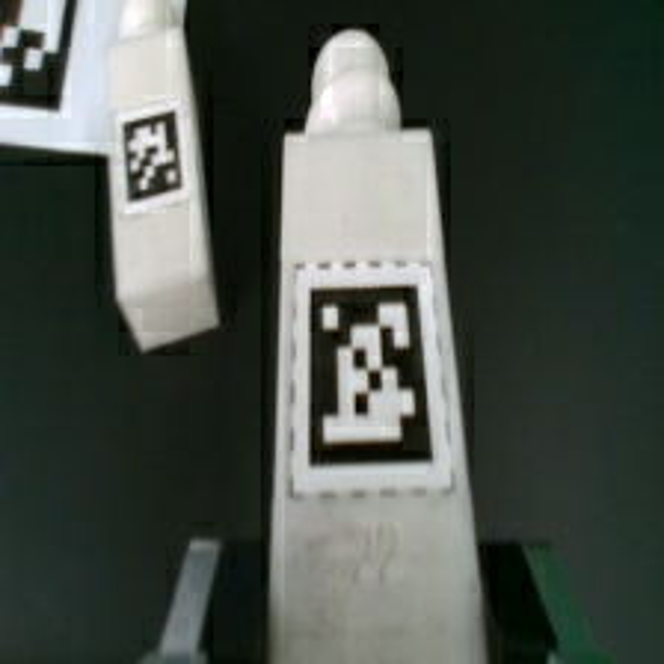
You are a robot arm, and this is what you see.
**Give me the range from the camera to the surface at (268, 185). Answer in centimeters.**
20.9 cm

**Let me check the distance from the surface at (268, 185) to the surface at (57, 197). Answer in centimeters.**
8.8 cm

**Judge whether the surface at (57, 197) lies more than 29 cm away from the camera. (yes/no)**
no

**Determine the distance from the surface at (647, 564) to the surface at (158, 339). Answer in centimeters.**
20.1 cm

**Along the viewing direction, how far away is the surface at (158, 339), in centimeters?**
18.4 cm

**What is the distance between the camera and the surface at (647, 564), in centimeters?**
18.8 cm

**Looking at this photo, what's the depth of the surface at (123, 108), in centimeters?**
17.7 cm

